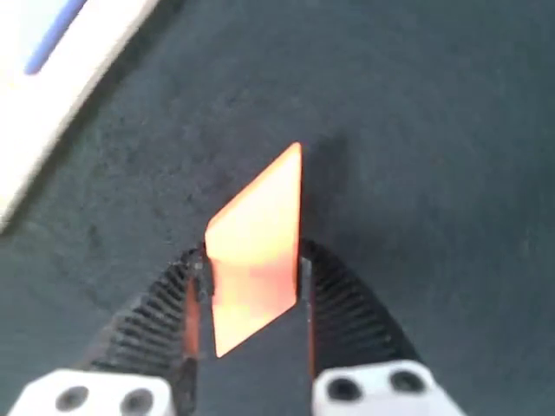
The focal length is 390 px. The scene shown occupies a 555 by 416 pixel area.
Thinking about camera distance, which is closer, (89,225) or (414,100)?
(414,100)

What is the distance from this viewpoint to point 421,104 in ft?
0.376

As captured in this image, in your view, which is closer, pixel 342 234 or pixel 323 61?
pixel 323 61

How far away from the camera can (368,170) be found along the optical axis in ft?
0.407

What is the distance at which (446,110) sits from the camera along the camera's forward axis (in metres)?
0.115

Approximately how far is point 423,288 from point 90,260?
0.121m

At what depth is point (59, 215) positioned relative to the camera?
13.3 cm

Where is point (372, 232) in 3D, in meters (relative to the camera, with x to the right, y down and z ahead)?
(0.034, 0.010, 0.134)

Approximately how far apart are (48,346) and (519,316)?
0.187 meters

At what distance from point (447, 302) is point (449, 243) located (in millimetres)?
26

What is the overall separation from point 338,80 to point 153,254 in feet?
0.281

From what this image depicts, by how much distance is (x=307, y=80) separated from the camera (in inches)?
4.40

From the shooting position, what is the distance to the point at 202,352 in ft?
0.529

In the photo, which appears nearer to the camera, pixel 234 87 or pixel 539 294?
pixel 234 87

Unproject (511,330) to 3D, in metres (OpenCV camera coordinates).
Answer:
(0.093, 0.050, 0.153)

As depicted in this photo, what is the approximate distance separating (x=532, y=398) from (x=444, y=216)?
4.21 inches

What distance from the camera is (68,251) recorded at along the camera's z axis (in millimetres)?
140

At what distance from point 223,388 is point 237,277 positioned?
7.7cm

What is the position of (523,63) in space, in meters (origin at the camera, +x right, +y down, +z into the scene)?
(0.069, -0.038, 0.109)

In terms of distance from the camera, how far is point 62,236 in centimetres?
13.7

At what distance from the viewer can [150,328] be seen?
9.3 cm
